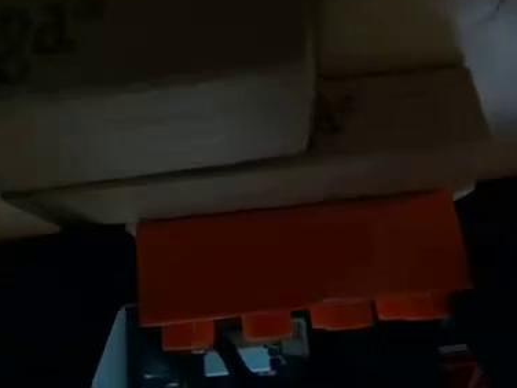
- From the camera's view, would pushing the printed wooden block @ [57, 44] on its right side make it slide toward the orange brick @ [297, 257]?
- no
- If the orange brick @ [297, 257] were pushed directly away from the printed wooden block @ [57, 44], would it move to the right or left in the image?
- right
